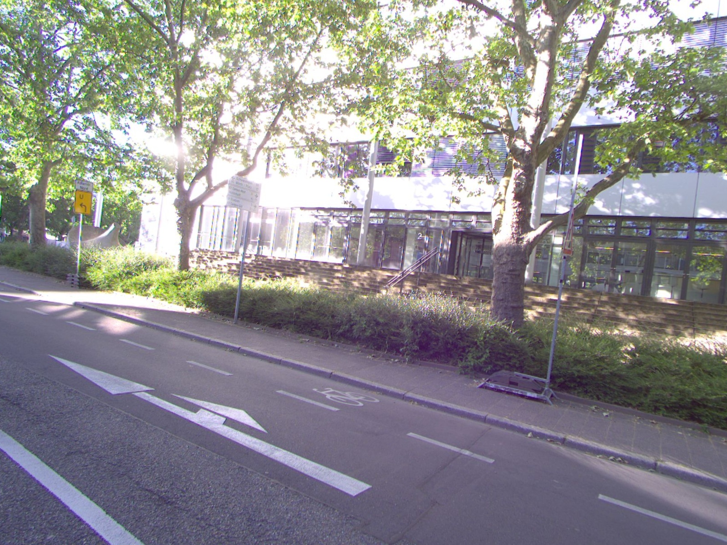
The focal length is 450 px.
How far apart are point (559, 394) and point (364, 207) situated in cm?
1441

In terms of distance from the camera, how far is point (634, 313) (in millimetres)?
13543

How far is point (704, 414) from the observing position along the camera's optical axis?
21.0ft

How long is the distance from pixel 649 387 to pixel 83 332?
990 cm

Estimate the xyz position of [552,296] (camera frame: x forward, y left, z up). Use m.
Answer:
(15.15, -6.43, -0.80)

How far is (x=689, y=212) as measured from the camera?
17.2 meters

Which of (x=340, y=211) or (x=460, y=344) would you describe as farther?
(x=340, y=211)

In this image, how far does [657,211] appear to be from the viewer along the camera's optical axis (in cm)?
1774

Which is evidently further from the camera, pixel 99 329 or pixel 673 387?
pixel 99 329

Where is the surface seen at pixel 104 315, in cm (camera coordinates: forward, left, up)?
(1110, 636, -104)

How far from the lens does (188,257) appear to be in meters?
14.2

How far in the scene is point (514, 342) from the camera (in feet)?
25.7

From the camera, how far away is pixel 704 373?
7241mm

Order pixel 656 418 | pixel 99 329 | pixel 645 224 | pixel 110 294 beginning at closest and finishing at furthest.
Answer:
pixel 656 418, pixel 99 329, pixel 110 294, pixel 645 224

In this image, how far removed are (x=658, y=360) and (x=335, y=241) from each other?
80.3ft

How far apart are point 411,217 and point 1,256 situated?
63.5 feet

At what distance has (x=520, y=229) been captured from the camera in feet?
28.3

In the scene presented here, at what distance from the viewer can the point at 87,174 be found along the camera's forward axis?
70.6ft

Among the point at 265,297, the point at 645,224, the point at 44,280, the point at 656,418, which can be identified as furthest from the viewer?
the point at 645,224

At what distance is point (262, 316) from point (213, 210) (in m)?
23.6

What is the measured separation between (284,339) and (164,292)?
204 inches

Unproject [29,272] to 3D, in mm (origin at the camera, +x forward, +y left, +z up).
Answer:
(18158, 13379, -25)
